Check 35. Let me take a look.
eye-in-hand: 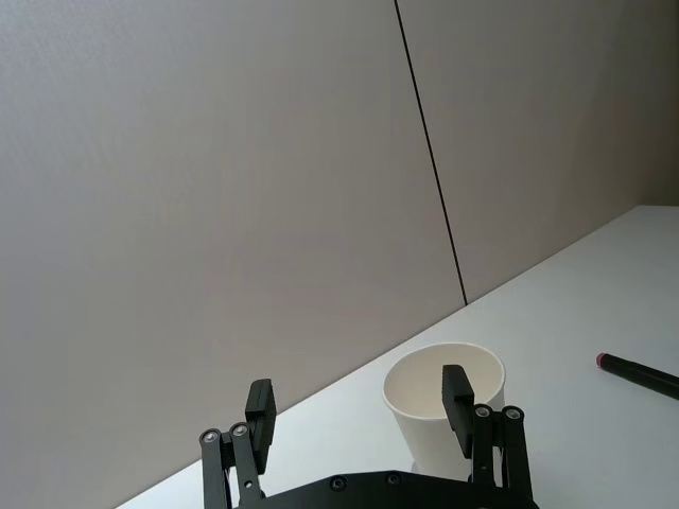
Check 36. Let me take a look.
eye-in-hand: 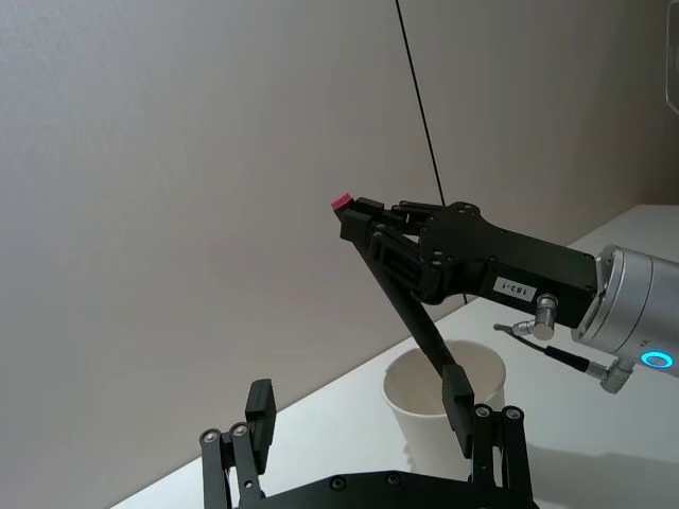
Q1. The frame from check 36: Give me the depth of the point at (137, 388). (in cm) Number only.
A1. 44.2

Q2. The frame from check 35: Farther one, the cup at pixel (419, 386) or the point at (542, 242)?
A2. point at (542, 242)

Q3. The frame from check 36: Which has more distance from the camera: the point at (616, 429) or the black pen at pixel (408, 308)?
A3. point at (616, 429)

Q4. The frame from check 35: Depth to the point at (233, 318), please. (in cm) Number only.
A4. 47.9

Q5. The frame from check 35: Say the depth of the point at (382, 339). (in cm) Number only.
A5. 57.7

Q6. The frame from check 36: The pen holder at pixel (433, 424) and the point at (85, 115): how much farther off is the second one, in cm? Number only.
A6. 11.8

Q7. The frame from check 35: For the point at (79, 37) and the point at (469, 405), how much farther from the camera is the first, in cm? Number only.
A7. 20.8

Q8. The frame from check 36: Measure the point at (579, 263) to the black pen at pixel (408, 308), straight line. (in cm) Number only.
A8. 10.2

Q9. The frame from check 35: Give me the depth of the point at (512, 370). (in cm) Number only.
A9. 46.8

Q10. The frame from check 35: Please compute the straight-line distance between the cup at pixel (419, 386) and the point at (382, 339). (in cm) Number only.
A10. 23.7

